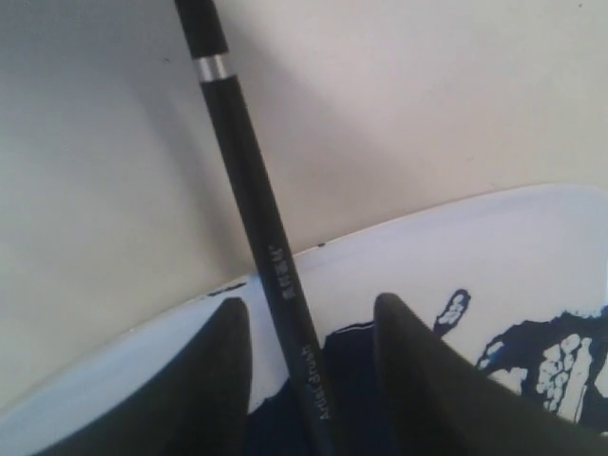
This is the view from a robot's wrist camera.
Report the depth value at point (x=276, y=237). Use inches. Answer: 5.2
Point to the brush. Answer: (x=247, y=180)
